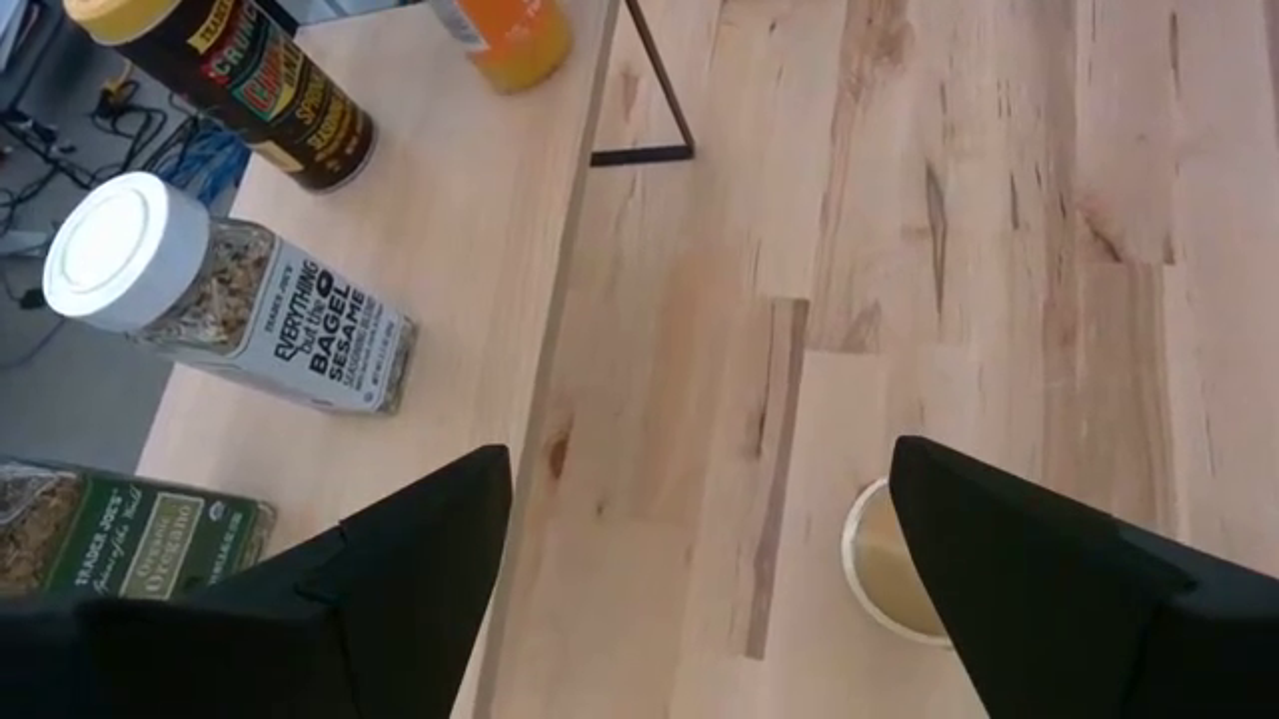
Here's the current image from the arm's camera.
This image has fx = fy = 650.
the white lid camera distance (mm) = 170
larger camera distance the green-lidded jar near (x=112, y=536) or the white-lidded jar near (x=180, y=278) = green-lidded jar
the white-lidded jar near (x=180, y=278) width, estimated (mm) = 48
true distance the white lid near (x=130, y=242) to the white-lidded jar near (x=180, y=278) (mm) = 15
